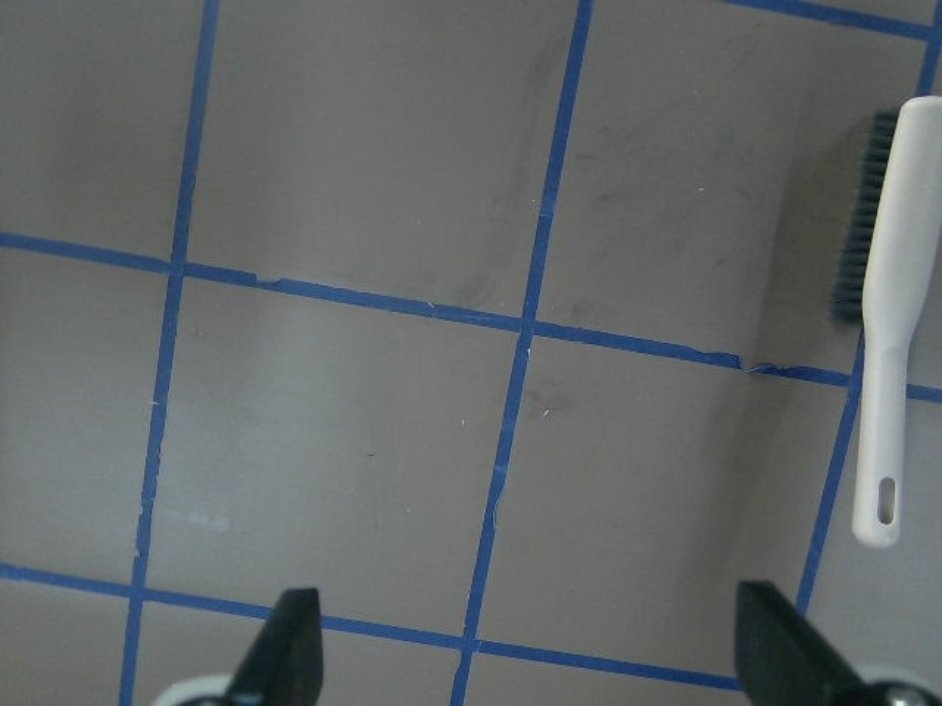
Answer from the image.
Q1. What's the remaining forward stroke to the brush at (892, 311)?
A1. Looks like 26.6 centimeters.

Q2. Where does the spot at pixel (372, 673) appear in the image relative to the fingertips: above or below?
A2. The spot at pixel (372, 673) appears below the fingertips in the image.

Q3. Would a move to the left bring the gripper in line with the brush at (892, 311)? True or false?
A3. False.

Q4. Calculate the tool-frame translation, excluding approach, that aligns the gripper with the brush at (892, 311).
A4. The gripper should go 24.2 centimeters to the right and 5.8 centimeters up.

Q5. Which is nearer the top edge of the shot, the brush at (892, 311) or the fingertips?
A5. The brush at (892, 311) is nearer the top of the shot than the fingertips.

